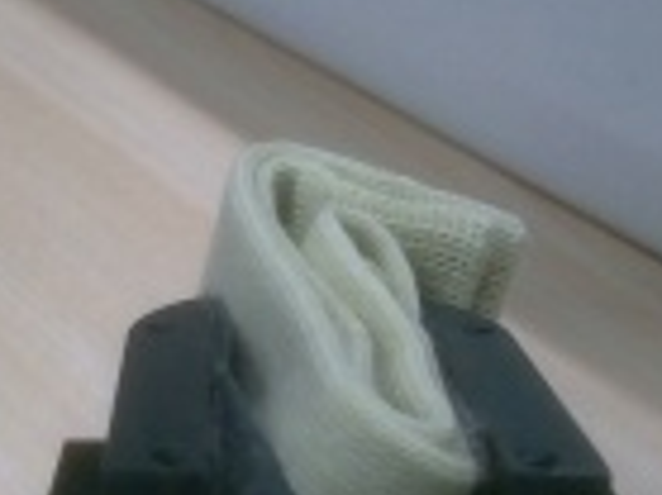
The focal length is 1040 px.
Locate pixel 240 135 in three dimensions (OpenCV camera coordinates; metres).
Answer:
(-0.023, -0.028, 0.262)

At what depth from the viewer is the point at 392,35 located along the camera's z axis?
235 mm

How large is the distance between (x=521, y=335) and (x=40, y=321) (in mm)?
103

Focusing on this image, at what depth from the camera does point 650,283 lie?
0.716 feet

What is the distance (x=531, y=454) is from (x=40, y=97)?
0.231 meters

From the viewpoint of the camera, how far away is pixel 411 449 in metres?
0.078

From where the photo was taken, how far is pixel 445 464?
0.078 m

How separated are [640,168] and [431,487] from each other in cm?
13.6

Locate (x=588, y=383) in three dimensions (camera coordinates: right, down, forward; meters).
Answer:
(0.048, 0.026, 0.203)

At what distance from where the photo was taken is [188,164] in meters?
0.256

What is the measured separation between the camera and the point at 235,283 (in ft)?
0.326

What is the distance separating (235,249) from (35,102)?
0.645 ft

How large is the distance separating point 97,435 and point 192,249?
2.05 inches

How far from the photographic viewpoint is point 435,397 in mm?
85

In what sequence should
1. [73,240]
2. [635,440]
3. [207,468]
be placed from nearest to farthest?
1. [207,468]
2. [635,440]
3. [73,240]

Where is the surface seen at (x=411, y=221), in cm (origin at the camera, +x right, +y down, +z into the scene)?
(0.8, -0.3, 11.2)

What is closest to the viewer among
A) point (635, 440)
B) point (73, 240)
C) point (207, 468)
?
point (207, 468)

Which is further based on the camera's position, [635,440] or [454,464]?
[635,440]

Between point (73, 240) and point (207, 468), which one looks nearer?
point (207, 468)

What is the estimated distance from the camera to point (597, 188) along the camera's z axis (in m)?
0.215

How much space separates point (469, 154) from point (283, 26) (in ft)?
0.197

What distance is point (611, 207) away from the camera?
0.216 meters
